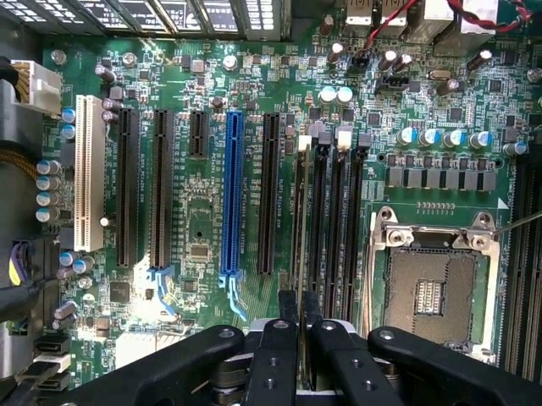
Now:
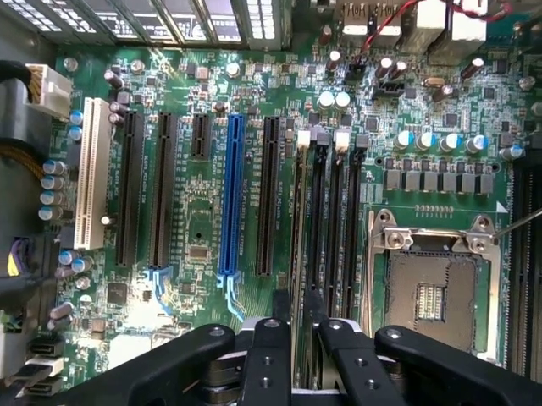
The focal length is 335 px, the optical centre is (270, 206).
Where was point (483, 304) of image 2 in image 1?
[480, 299]
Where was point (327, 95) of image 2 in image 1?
[328, 90]
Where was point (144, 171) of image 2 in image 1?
[141, 169]
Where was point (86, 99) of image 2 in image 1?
[78, 96]
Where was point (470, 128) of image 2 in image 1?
[474, 123]
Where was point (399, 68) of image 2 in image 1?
[404, 61]
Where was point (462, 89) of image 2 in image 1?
[468, 81]
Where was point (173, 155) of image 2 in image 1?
[170, 153]
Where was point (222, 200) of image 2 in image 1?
[222, 198]
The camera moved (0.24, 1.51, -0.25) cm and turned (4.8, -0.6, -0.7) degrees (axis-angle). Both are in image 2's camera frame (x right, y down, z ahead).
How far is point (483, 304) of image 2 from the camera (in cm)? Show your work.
Match in image 1: (480, 299)
Lens distortion: small
Without the rotation = (480, 299) rotated by (-4.8, 0.6, 0.7) degrees = (490, 333)
Parallax in y = 333 - 304 = 29 px
Pixels from centre = 333 - 206 = 127 px
Depth = (focal length * move down - pixels from centre * move ahead) / parallax = (335 * 1.51 - 127 * (-0.25)) / 29 = (505.85 - (-31.75)) / 29 = 537.6 / 29 = 18.5 cm
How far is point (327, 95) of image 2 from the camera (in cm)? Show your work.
Match in image 1: (328, 90)
Lens distortion: small
Without the rotation = (328, 90) rotated by (-4.8, 0.6, 0.7) degrees = (331, 121)
Parallax in y = 121 - 95 = 26 px
Pixels from centre = 121 - 206 = -85 px
Depth = (focal length * move down - pixels from centre * move ahead) / parallax = (335 * 1.51 - (-85) * (-0.25)) / 26 = (505.85 - 21.25) / 26 = 484.6 / 26 = 18.6 cm
